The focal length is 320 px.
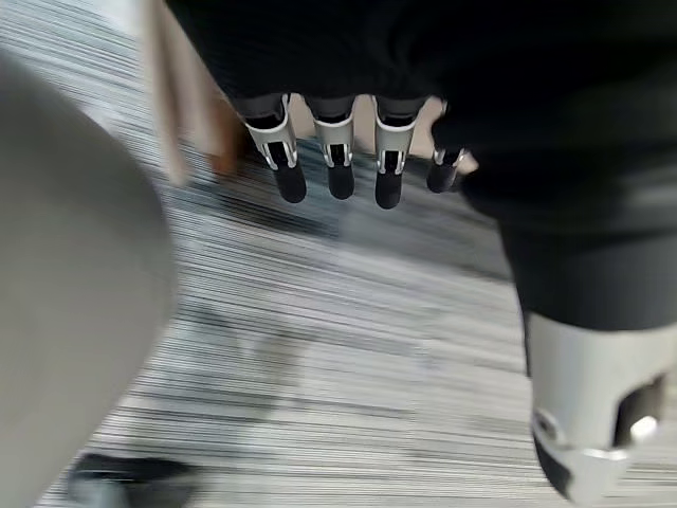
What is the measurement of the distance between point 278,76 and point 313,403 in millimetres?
549

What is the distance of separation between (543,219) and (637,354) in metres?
0.032

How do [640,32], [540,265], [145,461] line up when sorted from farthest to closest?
1. [145,461]
2. [540,265]
3. [640,32]

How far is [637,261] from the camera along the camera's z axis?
56 millimetres

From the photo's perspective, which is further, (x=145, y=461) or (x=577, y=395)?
(x=145, y=461)

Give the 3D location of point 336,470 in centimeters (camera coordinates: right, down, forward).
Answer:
(-1.8, 34.7, 53.9)

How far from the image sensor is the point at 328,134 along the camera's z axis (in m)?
0.160

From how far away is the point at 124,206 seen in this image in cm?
13.8

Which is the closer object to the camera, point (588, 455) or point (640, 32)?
point (640, 32)

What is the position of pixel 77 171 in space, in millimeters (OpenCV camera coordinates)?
(-104, -36, 124)

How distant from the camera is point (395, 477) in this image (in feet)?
1.873

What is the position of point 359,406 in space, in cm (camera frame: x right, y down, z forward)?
(2.1, 25.4, 56.9)

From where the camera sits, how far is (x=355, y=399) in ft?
1.866

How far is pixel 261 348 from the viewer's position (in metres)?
0.533

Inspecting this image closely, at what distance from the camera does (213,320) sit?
0.516m

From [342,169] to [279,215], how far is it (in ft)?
1.327

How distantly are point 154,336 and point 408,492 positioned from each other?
1.974 feet

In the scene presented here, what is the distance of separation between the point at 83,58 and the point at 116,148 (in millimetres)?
519

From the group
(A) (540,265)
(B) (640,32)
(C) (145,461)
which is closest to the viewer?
(B) (640,32)

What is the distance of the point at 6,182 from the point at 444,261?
2.105ft

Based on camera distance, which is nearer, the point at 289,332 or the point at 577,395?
the point at 577,395

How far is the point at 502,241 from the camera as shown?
74mm

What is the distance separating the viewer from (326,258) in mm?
591
